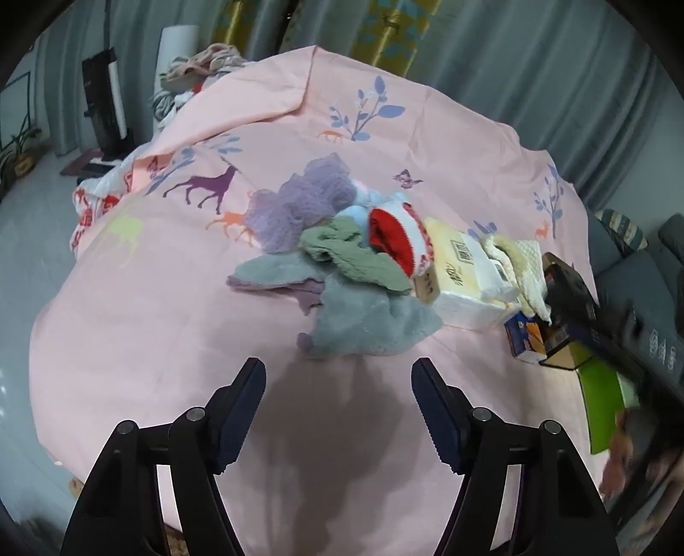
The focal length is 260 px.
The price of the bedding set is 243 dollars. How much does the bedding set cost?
243 dollars
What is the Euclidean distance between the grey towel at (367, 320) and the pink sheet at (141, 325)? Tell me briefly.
roughly 18.2cm
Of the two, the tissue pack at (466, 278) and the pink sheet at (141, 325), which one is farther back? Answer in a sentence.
That's the tissue pack.
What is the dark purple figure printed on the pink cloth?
A deer-like animal
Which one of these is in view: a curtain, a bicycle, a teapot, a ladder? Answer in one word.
Curtain
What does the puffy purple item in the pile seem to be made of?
Thin plastic mesh
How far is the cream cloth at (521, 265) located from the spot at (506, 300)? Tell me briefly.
Estimated: 6.9cm.
